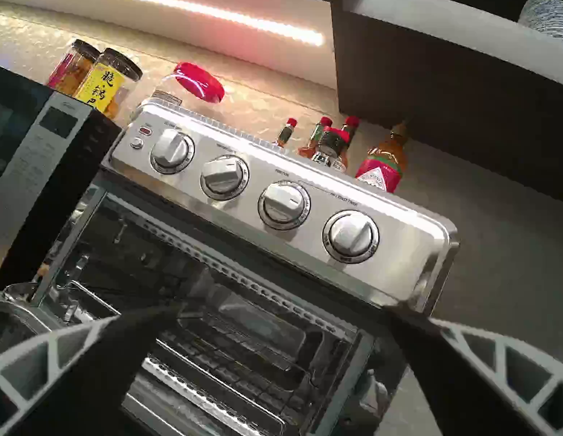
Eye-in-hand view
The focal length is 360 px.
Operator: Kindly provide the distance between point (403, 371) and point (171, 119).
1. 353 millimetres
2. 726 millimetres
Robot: 1
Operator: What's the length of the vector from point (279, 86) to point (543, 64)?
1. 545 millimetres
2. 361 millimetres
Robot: 1
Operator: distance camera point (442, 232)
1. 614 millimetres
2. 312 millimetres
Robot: 2
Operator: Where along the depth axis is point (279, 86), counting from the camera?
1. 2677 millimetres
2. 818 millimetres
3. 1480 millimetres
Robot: 2
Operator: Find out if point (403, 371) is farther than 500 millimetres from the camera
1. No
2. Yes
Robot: 1
